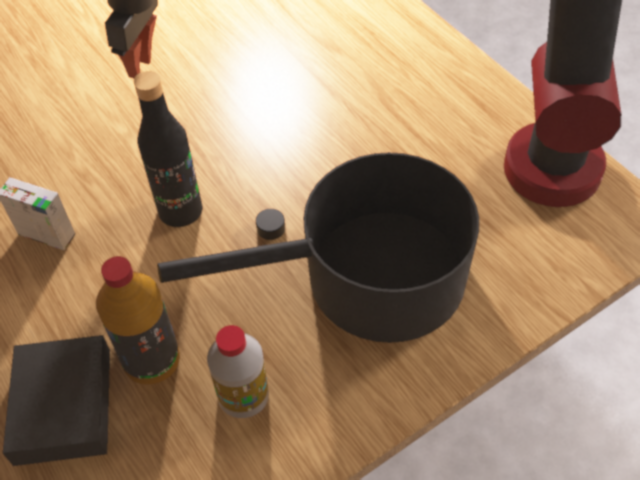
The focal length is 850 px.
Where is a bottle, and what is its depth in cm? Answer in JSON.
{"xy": [238, 372], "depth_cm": 87.8}
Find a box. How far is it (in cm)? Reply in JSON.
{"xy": [58, 401], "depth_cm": 93.1}
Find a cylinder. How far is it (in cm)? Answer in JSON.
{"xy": [270, 224], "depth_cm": 108.8}
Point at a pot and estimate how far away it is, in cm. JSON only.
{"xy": [375, 246], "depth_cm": 108.3}
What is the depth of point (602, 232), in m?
1.090
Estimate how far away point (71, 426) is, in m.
0.913
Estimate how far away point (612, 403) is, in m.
1.936
